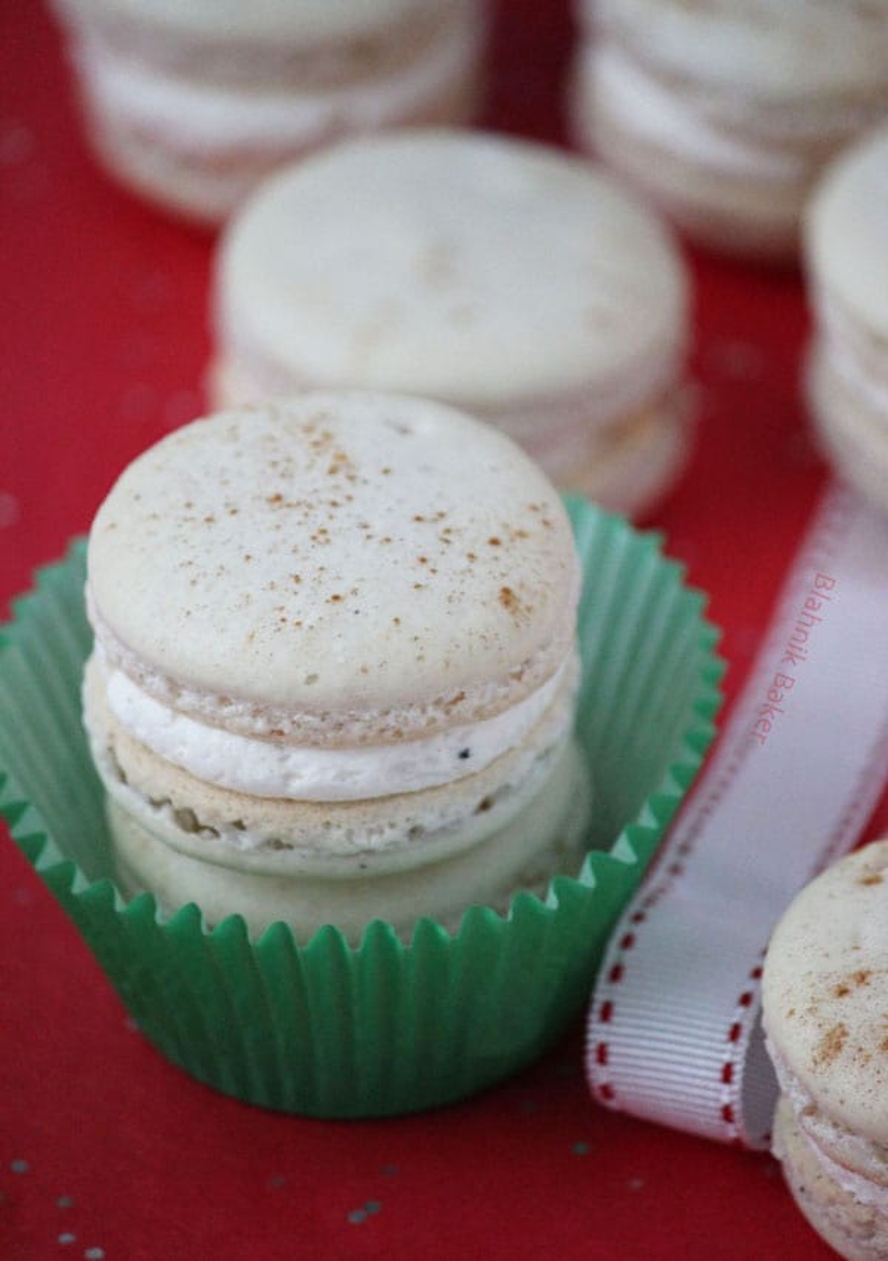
The cream filling layer at (313, 760) lies at a distance from the pale beige macaron at (338, 668) of about 0.9 cm.
The cream filling layer at (313, 760) is at a depth of 22.4 cm.
Going straight from the spot at pixel (167, 995) to the top macaron shell at (333, 572) covers 4.2 cm.
Depth comparison of the spot at pixel (782, 484) and the pale beige macaron at (338, 668): the farther is the spot at pixel (782, 484).
The z-distance from the camera to the spot at pixel (823, 919) is 23.0 cm.
Along the camera's viewing axis, the top macaron shell at (333, 572) is 22.6 cm out.
